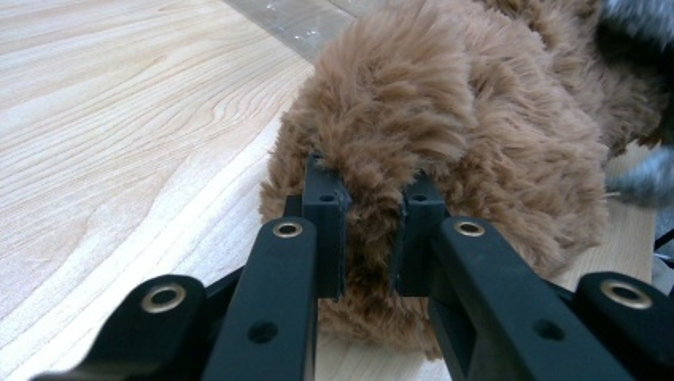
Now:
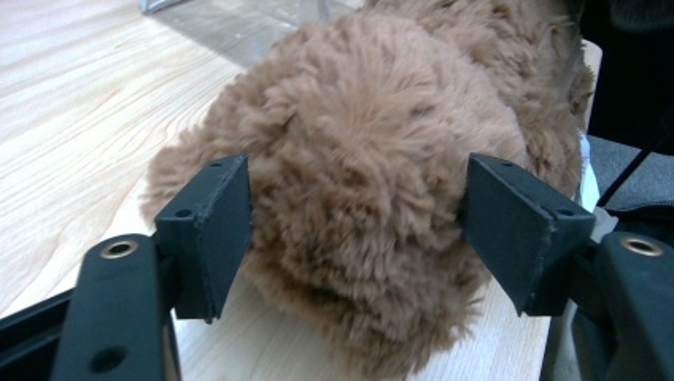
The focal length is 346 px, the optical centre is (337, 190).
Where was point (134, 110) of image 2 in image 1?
[178, 82]
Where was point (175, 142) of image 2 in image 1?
[224, 126]
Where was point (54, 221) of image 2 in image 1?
[83, 200]
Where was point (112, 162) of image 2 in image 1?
[151, 139]
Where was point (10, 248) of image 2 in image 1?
[31, 227]
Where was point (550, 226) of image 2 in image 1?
on the gripper
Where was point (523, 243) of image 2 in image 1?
on the gripper
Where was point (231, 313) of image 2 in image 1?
hidden
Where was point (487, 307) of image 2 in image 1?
hidden
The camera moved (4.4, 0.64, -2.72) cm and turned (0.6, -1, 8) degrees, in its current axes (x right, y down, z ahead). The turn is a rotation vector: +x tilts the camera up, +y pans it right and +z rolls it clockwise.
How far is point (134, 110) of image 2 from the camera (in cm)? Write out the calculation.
Same point in image 1: (178, 82)
Lens distortion: small
Without the rotation = (178, 82) rotated by (-0.6, 1, -8) degrees = (173, 109)
Disparity in x = 173 - 134 = 39 px
Pixels from centre = 173 - 337 = -164 px
Depth = (focal length · move right - pixels from centre · move ahead) / disparity = (346 · 4.4 - (-164) · (-2.72)) / 39 = (1522.4 - 446.08) / 39 = 1076.32 / 39 = 27.6 cm
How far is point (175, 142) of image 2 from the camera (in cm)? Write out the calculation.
Same point in image 1: (224, 126)
Lens distortion: small
Without the rotation = (224, 126) rotated by (-0.6, 1, -8) degrees = (223, 146)
Disparity in x = 223 - 175 = 48 px
Pixels from centre = 223 - 337 = -114 px
Depth = (focal length · move right - pixels from centre · move ahead) / disparity = (346 · 4.4 - (-114) · (-2.72)) / 48 = (1522.4 - 310.08) / 48 = 1212.32 / 48 = 25.3 cm
